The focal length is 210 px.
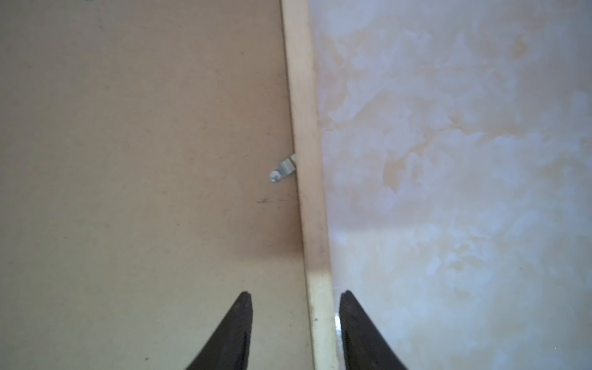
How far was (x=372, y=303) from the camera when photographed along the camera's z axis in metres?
0.141

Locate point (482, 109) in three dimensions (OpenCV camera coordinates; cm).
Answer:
(12.6, -4.8, 13.9)

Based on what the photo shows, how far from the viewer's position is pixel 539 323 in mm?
147

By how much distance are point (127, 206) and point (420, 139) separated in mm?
195

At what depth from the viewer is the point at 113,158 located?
5.12 inches

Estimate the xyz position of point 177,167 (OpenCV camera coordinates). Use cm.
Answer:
(-7.5, -1.1, 13.2)

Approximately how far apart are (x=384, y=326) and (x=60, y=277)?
21.4cm

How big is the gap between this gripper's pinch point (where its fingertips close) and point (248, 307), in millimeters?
20

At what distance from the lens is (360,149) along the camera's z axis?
0.137 metres

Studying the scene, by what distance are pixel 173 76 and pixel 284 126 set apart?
75mm

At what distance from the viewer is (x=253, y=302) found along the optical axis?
0.138 meters

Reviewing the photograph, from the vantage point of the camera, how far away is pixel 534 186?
0.467ft

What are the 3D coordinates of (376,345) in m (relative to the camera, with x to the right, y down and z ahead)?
(0.025, 0.046, 0.063)

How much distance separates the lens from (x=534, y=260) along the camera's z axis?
0.145 m

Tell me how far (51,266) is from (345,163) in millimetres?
198

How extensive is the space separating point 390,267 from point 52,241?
0.219m

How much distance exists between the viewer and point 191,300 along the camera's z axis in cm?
13.6

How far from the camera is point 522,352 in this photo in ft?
0.482

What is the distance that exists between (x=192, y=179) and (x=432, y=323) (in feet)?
0.613

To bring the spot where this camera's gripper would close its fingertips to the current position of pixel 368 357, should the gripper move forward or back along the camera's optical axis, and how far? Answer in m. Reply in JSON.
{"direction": "back", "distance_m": 0.034}

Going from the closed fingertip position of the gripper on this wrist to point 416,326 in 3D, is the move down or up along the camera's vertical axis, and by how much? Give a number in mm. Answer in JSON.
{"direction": "down", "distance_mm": 41}

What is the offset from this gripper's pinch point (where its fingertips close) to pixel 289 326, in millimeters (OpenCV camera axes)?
(-3, 39, 45)
